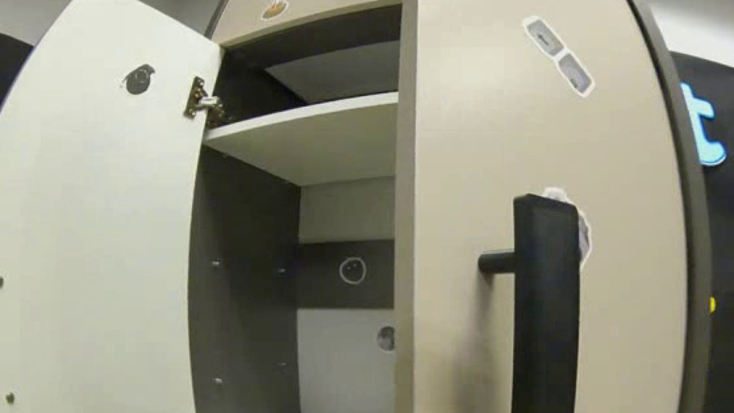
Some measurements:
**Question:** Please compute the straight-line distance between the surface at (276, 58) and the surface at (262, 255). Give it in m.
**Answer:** 0.32 m.

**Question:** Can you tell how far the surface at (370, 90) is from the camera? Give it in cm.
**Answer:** 68 cm.

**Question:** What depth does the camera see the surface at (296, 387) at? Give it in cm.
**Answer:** 60 cm.

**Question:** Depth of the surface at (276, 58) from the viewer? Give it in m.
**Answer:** 0.57 m.

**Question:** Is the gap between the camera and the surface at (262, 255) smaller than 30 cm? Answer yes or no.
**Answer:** No.

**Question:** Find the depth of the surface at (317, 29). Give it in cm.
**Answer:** 50 cm.

